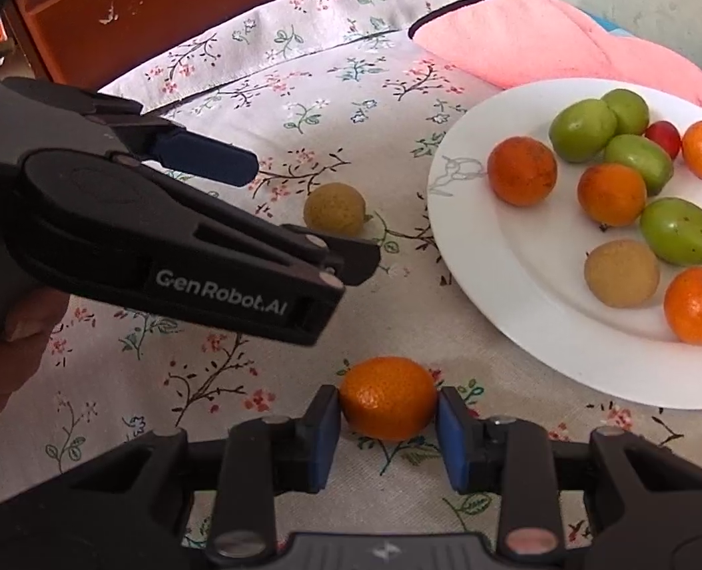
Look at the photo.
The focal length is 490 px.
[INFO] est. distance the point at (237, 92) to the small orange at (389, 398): 285 mm
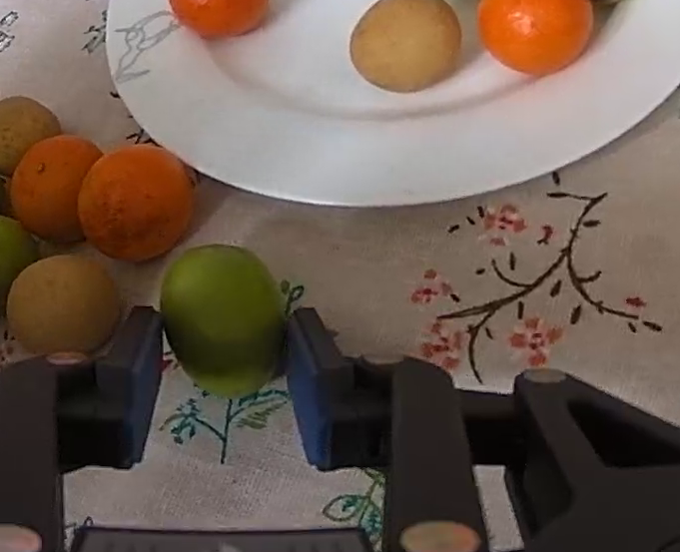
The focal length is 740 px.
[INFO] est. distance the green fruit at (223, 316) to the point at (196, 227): 65 mm
